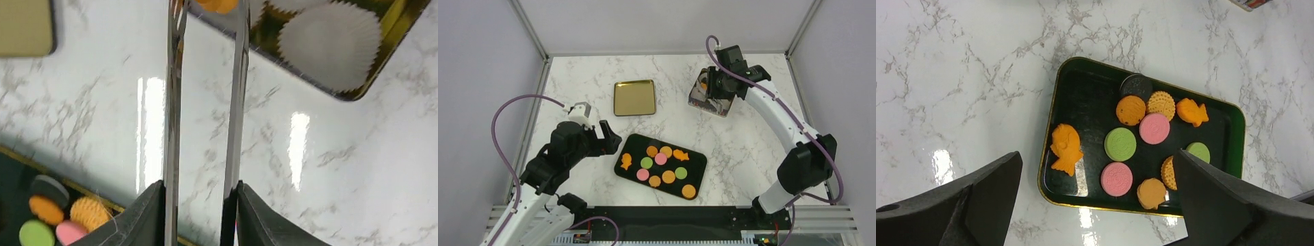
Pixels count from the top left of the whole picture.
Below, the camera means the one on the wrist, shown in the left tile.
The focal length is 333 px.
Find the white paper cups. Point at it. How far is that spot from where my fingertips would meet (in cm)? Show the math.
Where the fingertips would meet: pixel (198, 192), depth ≈ 14.9 cm
White paper cups: pixel (327, 43), depth ≈ 26.9 cm
Forward = object depth − fingertip depth = 26.9 − 14.9 = 12.0 cm
Right of the fingertips ≈ 10.4 cm
Down from the fingertips ≈ -10.4 cm
Distance = √(forward² + right² + down²) = √(12.0² + 10.4² + (-10.4)²) = 19.0 cm
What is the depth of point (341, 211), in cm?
33.2
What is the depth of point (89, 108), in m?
0.354
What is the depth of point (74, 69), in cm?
34.8
